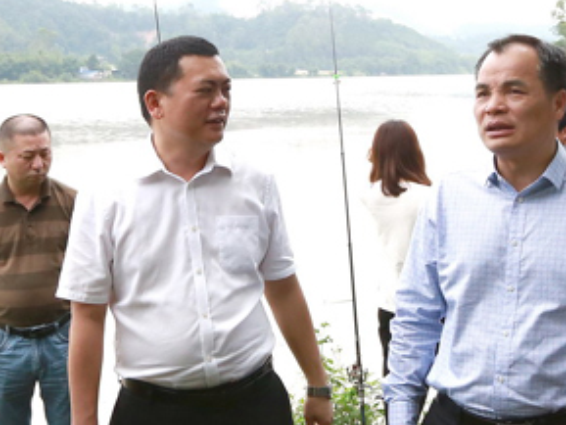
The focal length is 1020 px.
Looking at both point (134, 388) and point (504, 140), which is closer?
point (504, 140)

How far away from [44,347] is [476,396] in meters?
2.60

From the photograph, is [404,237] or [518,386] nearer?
[518,386]

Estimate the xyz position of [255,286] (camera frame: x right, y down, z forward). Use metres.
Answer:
(-0.07, 0.20, 2.71)

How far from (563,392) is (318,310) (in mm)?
8888

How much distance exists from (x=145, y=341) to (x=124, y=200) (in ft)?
1.21

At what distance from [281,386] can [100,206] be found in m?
0.67

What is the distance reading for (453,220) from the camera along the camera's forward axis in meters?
2.31

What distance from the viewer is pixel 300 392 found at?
6914mm

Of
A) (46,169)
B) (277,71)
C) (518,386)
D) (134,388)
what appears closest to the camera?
(518,386)

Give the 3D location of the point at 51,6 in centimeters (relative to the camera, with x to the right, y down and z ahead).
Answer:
(-644, -577, 2957)

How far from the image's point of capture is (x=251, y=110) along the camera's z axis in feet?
111

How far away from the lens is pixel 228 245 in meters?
2.67

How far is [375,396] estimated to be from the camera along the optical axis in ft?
18.5

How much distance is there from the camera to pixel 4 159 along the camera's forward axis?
438cm

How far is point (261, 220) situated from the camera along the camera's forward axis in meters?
2.75

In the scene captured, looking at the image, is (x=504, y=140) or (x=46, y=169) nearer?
(x=504, y=140)

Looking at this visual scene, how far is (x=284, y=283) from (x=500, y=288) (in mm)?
789

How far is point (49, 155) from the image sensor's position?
4.50m

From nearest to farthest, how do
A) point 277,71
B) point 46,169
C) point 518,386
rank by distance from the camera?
point 518,386 < point 46,169 < point 277,71

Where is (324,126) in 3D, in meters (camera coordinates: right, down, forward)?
(1.06, -2.16, 25.62)

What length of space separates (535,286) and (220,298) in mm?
839

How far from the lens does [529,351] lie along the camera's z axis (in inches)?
83.7
